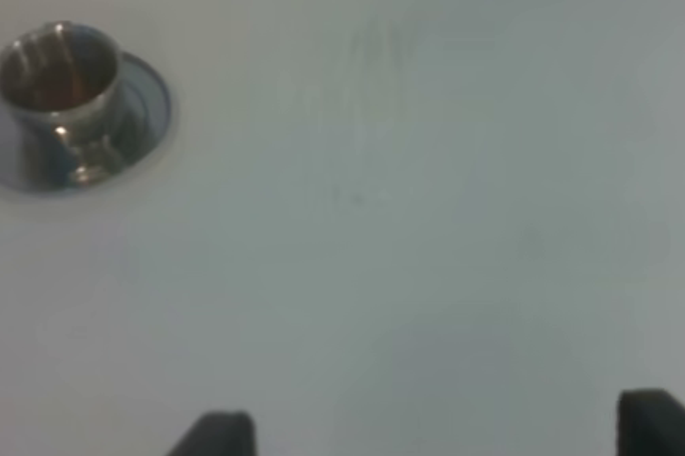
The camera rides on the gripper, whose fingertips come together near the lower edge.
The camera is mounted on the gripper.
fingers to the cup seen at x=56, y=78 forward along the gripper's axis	0.33 metres.
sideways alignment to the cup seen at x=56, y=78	Left by 0.16 metres.
